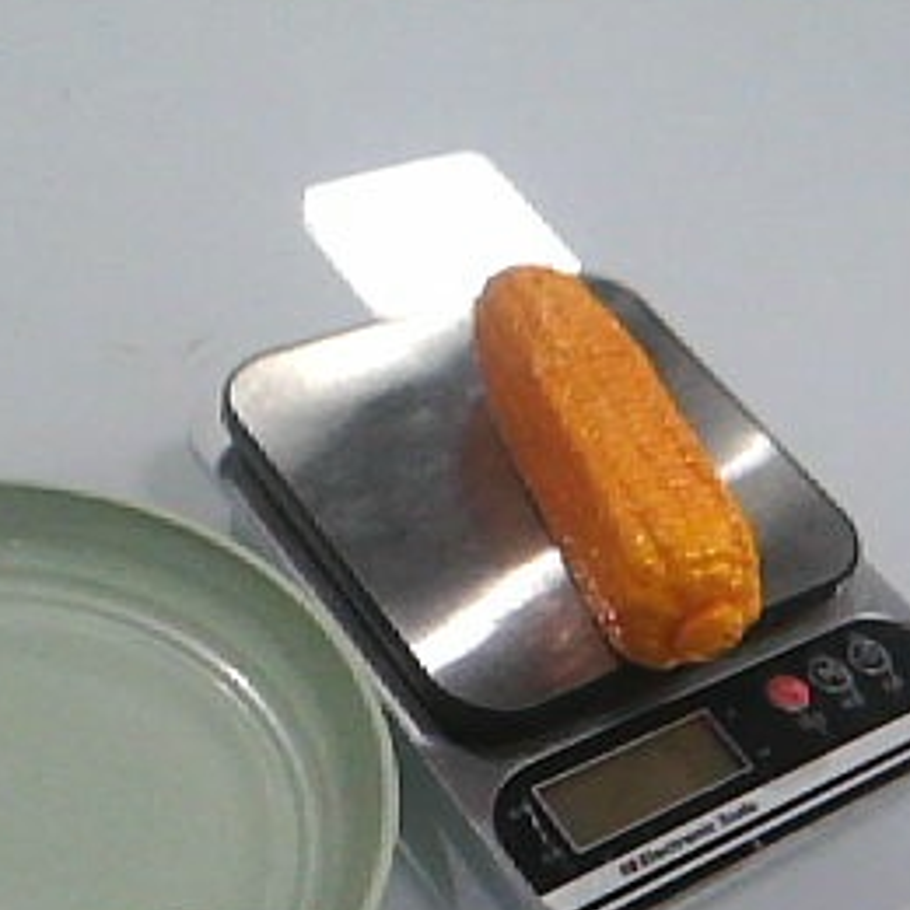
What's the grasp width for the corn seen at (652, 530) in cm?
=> About 4.4 centimeters.
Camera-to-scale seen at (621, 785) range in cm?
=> Roughly 41.9 centimeters.
